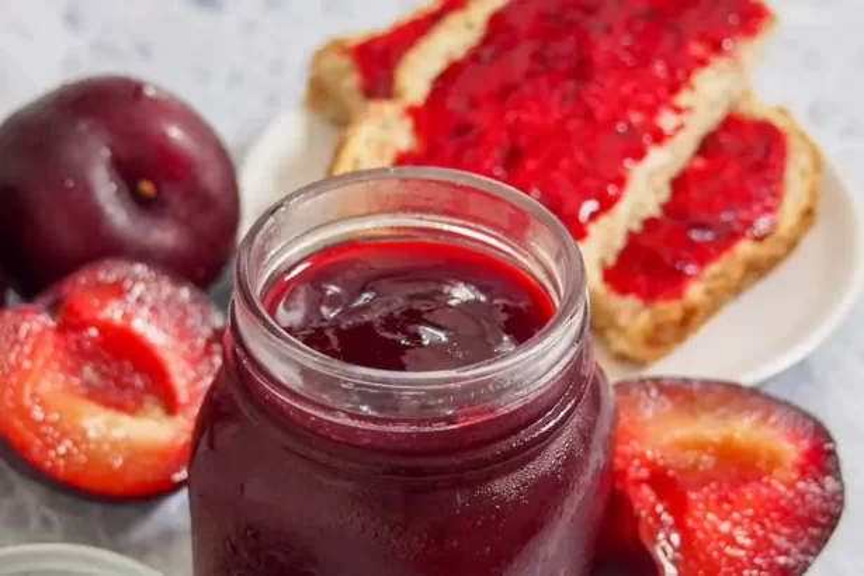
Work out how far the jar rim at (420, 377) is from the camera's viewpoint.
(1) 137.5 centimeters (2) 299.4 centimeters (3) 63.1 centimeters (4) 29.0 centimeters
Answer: (4)
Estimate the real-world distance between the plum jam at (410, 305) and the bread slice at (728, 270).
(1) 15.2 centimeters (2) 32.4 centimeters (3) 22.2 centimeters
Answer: (1)
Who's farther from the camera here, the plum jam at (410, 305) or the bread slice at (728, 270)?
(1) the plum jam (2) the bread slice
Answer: (2)
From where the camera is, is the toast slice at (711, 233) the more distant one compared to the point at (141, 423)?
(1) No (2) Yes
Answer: (2)
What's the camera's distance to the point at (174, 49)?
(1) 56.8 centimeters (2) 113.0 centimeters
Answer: (1)
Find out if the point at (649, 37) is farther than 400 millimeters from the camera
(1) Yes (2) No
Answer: (1)
